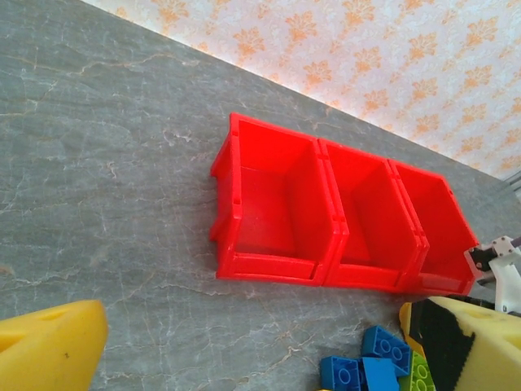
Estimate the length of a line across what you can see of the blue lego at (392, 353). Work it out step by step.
Real span: about 5.5 cm
Edges: (364, 336), (409, 364)
Span in pixels = sqrt((409 - 364)^2 + (364 - 336)^2) = 53 px
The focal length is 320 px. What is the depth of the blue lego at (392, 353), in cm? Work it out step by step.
Depth = focal length * real span / span in pixels = 320 * 5.5 / 53 = 33.2 cm
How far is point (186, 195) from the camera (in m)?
0.377
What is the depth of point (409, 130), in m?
0.715
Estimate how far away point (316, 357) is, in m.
0.333
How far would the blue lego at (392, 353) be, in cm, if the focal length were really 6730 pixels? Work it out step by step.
Depth = focal length * real span / span in pixels = 6730 * 5.5 / 53 = 698.4 cm
